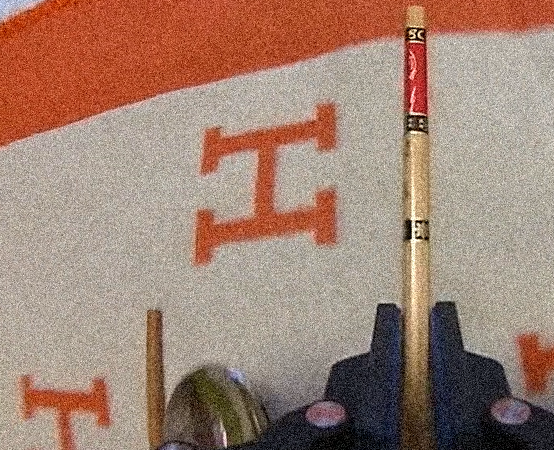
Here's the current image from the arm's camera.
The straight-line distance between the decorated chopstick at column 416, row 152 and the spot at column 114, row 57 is 13.7 centimetres.
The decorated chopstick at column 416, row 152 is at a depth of 13.3 centimetres.
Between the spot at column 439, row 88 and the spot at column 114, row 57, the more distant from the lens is the spot at column 114, row 57.
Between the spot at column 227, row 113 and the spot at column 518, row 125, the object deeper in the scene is the spot at column 227, row 113.
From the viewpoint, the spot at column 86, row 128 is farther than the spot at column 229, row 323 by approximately 4.0 centimetres.
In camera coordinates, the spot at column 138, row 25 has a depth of 19.6 centimetres.
